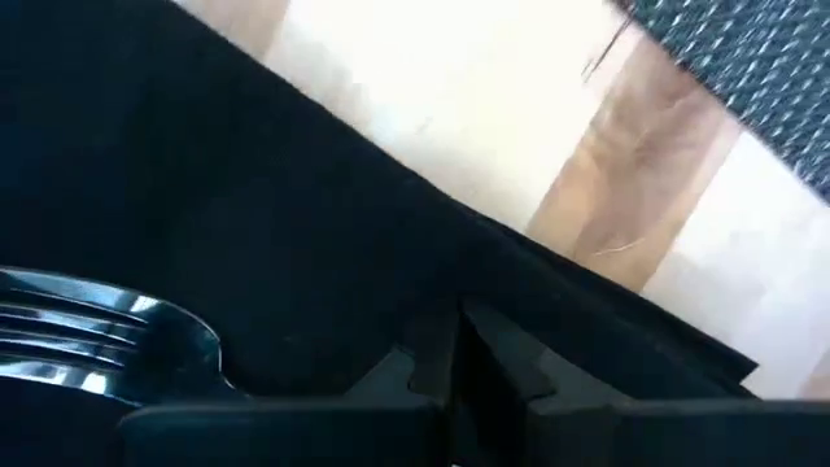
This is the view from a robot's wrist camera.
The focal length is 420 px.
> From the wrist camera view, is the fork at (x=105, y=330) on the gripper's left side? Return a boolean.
true
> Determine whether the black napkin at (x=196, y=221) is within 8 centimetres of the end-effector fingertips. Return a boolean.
true
